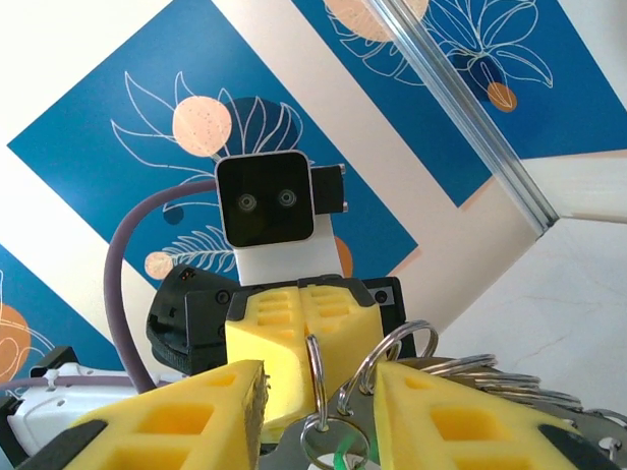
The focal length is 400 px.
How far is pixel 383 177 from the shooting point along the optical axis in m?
0.755

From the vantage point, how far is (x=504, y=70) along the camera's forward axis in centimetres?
62.3

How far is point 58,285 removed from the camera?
68.2cm

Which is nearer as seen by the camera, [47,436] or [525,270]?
[47,436]

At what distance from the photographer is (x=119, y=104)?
0.666m

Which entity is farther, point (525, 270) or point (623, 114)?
point (525, 270)

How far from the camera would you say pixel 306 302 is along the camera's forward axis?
0.143 m

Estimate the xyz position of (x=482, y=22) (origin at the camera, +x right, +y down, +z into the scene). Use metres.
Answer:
(0.251, -0.315, 0.587)

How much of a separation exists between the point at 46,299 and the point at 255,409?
75.1cm

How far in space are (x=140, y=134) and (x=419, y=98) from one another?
1.661 feet

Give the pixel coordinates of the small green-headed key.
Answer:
(341, 467)

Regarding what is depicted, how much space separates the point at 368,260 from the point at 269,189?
60.3cm

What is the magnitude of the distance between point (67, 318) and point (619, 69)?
0.892m

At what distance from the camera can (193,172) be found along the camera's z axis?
69.8 cm

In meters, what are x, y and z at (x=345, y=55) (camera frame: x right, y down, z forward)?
(0.058, -0.324, 0.719)

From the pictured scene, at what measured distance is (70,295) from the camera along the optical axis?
0.687 meters

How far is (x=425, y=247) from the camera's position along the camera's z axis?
2.574ft

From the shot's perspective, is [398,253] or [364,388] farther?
[398,253]
